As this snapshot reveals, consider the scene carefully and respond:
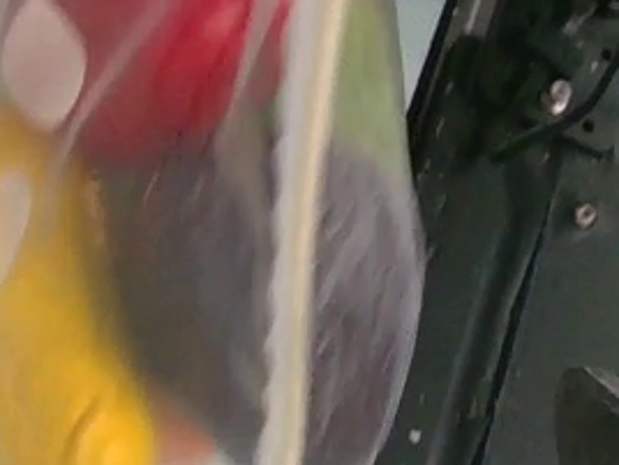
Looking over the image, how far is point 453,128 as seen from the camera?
0.442 metres

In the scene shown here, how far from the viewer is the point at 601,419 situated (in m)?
0.129

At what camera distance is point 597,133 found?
455 millimetres

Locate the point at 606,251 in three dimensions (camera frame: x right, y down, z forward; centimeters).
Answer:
(13.1, 0.9, 44.4)

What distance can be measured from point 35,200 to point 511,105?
0.910ft

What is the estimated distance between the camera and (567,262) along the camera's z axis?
17.16 inches

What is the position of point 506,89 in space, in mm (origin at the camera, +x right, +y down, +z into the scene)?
(87, -63, 446)

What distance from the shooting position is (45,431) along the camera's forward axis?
0.211 metres

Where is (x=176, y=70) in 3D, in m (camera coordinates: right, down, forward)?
(-0.029, -0.035, 0.216)

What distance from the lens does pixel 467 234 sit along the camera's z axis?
0.427 metres

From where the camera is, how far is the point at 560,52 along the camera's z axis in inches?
17.72

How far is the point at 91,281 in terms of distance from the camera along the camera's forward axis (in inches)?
8.62

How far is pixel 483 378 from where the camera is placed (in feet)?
1.339
